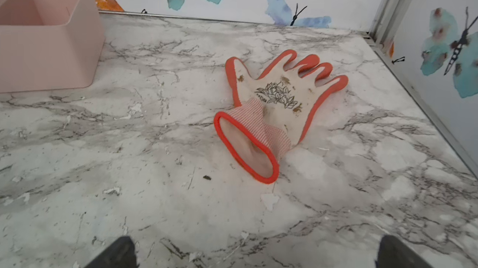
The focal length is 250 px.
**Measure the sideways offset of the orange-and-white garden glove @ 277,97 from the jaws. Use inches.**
1.1 right

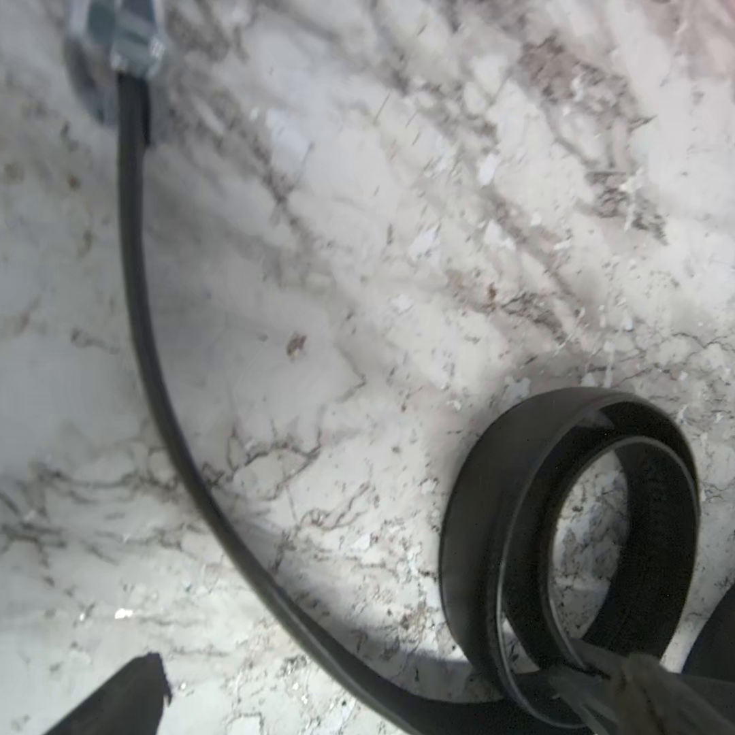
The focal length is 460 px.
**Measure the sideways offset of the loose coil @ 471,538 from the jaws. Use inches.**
1.3 right

